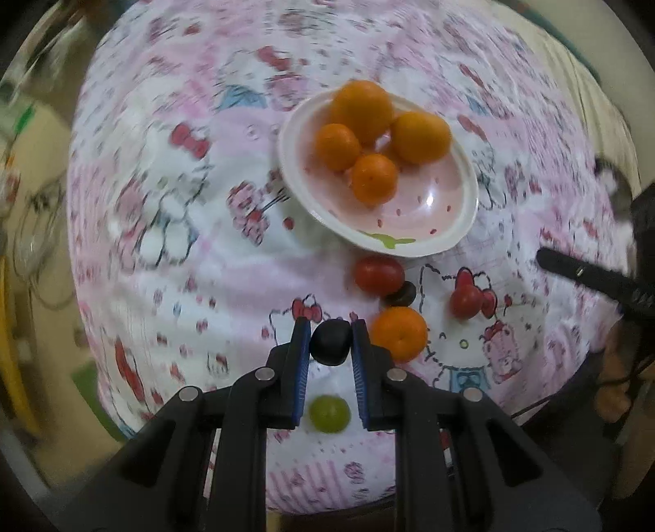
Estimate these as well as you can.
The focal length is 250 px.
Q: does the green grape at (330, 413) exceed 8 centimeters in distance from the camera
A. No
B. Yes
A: B. Yes
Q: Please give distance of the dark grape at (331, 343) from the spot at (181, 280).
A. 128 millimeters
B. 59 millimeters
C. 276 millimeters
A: A. 128 millimeters
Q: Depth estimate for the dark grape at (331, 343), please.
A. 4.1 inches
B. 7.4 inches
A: A. 4.1 inches
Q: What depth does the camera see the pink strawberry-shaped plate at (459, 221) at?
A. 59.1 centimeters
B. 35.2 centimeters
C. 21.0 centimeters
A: C. 21.0 centimeters
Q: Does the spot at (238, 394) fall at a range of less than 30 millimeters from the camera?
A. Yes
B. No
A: B. No
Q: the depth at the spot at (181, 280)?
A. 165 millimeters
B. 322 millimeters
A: A. 165 millimeters
